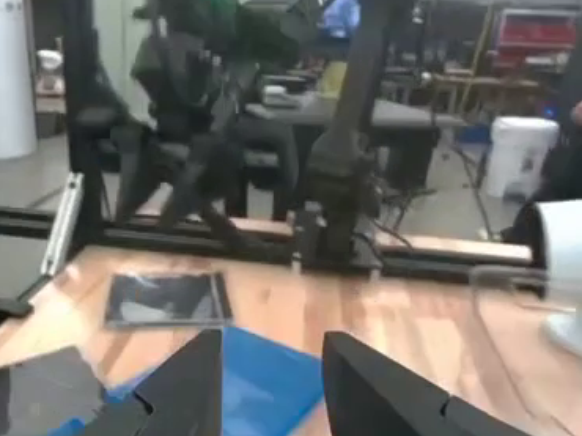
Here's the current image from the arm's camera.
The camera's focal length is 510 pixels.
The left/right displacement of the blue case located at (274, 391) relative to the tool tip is 3.4 cm to the right.
